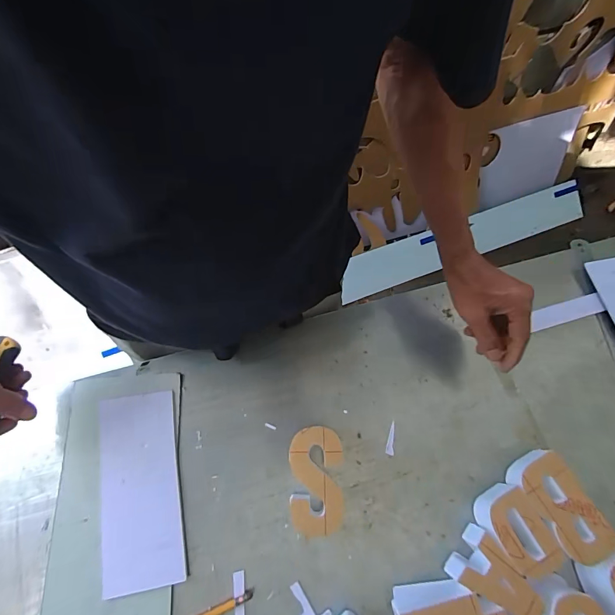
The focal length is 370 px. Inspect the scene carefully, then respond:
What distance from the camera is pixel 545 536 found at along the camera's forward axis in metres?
0.405

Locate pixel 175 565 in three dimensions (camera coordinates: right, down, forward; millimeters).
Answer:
(-148, 289, 419)

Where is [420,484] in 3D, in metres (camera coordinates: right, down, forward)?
(0.139, 0.218, 0.461)

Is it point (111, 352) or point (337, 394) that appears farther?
point (111, 352)

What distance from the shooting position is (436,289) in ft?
1.795

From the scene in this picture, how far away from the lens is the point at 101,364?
1.249 meters

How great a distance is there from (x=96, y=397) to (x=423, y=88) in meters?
0.527

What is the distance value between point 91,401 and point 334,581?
368 millimetres

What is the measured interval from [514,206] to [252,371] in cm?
147.5

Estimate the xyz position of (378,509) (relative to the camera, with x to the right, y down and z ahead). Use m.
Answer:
(0.085, 0.243, 0.450)

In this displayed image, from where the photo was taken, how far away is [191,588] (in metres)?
0.418

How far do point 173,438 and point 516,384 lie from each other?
0.457 meters

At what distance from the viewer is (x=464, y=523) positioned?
44.6 cm

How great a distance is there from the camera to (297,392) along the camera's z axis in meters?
0.503

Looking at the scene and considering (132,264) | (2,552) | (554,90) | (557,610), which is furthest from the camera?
(554,90)

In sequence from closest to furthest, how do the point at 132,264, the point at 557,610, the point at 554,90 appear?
the point at 132,264, the point at 557,610, the point at 554,90

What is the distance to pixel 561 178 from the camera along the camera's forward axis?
56.66 inches

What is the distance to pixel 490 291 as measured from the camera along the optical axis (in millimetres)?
397

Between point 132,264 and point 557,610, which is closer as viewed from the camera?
point 132,264

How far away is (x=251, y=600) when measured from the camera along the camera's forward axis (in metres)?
0.415

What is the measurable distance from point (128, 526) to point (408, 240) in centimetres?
123.2

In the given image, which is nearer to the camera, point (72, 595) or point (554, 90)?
point (72, 595)

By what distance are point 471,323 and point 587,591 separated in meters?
0.326
